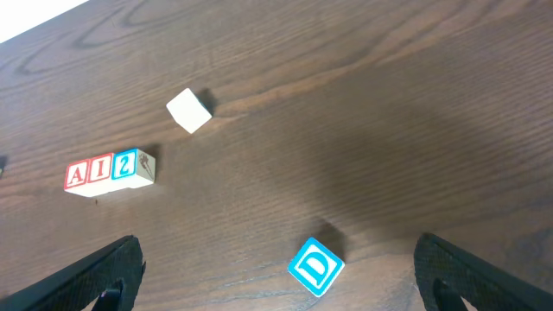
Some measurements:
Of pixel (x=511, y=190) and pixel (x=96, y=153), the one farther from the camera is pixel (x=96, y=153).
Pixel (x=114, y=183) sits 28 centimeters from the camera.
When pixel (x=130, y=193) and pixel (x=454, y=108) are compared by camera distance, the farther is pixel (x=130, y=193).
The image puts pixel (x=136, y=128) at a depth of 34 centimeters.
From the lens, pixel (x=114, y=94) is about 37 centimeters away.
